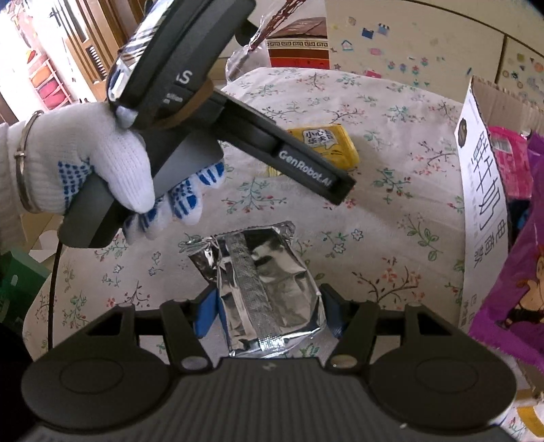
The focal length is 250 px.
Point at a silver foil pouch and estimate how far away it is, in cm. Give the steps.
Pixel: (262, 292)
Edges: (222, 303), (307, 269)
Span in pixels = sqrt((307 - 222)^2 + (303 - 269)^2) = 92 px
Actual span ≈ 4.6 cm
Depth = focal length * actual span / span in pixels = 250 * 4.6 / 92 = 12.5 cm
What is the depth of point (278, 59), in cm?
54.4
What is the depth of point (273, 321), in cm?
11.2
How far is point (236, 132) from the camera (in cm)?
11.4
